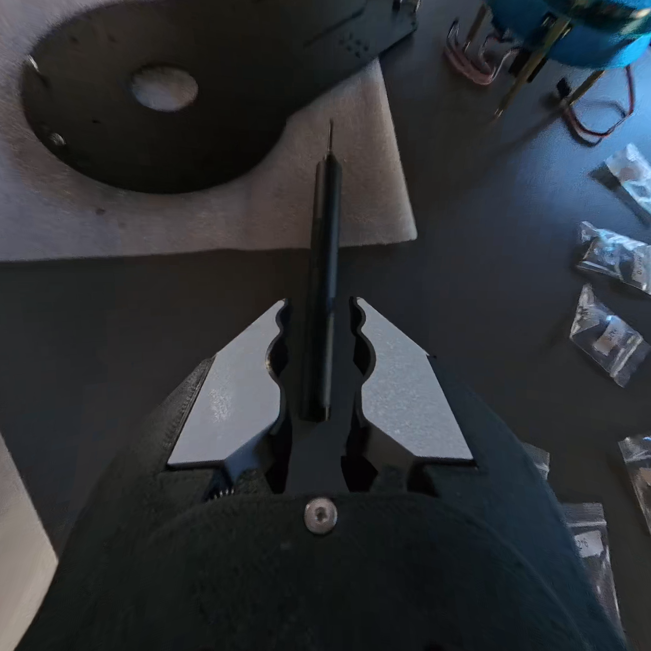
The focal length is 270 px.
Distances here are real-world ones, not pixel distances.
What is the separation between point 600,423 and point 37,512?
0.305 m

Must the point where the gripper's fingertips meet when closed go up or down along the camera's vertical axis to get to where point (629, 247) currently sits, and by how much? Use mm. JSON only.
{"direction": "up", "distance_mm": 44}

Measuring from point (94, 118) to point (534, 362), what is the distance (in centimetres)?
31.0

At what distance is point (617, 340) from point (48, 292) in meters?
0.347

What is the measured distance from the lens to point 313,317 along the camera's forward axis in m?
0.148

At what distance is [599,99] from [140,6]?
0.371 m

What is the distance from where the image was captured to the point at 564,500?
15.4 cm

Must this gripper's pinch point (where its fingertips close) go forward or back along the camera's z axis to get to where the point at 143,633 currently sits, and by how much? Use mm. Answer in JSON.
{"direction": "back", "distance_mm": 115}

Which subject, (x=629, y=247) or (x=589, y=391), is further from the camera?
(x=629, y=247)

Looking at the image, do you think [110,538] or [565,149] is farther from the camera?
[565,149]

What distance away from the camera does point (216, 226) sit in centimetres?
16.6

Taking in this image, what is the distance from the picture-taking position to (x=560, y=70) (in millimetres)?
240

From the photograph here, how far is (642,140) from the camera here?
23.0cm

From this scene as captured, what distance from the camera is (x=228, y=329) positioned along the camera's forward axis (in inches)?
6.10

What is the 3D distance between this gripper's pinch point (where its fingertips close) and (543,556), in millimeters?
125

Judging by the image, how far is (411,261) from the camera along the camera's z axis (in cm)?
17.9

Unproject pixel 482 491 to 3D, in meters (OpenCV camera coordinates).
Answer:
(0.033, 0.035, 0.057)

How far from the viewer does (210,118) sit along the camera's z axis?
0.177 m

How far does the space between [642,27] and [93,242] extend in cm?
33.7

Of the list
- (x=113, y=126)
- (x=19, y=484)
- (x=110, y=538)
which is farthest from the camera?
(x=113, y=126)

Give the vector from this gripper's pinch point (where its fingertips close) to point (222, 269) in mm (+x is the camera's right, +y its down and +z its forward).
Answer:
(-60, -20, 9)

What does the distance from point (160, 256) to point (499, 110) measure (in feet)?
0.885

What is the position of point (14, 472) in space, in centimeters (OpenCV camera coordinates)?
(-14.7, 6.9, 12.9)

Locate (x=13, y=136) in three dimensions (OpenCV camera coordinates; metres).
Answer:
(-0.187, -0.114, 0.164)

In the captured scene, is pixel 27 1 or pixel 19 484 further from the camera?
pixel 27 1

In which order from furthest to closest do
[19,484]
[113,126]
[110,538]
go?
[113,126]
[19,484]
[110,538]

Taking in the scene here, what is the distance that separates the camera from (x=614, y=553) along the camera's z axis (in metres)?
0.151
